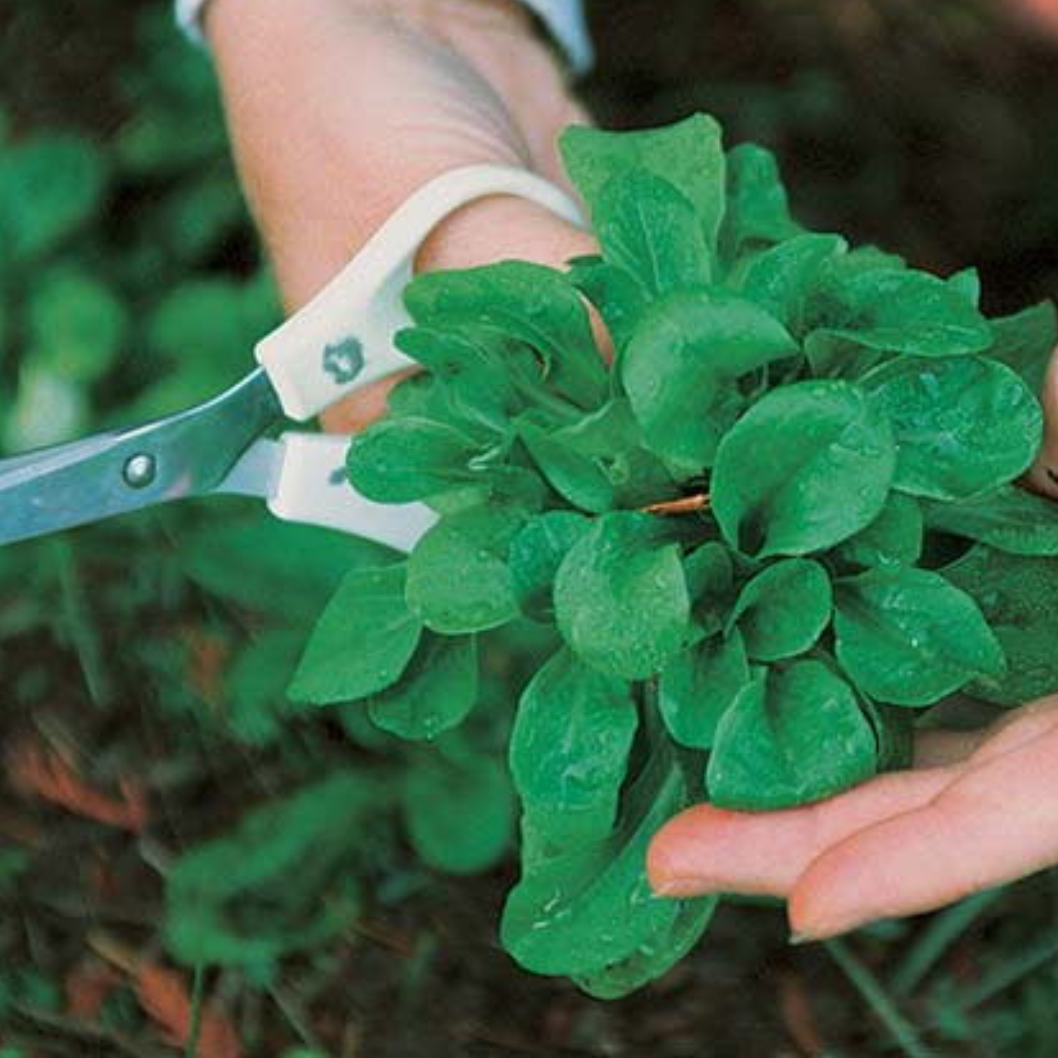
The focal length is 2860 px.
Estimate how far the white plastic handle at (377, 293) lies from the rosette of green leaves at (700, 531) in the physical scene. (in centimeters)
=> They're about 7.9 cm apart.
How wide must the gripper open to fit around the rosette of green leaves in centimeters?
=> The rosette of green leaves: about 12.3 cm.
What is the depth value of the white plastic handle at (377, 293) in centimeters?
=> I'd say 49.0 cm.
